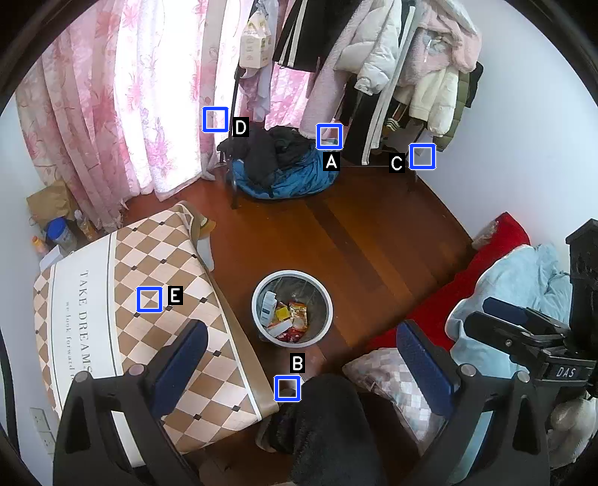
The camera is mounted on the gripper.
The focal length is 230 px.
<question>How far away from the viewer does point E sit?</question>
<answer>42 centimetres.</answer>
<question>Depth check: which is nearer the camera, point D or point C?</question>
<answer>Point D.</answer>
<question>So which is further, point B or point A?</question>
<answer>Point A.</answer>
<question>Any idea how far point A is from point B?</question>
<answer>162 centimetres.</answer>
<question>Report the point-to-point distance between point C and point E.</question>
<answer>200 centimetres.</answer>
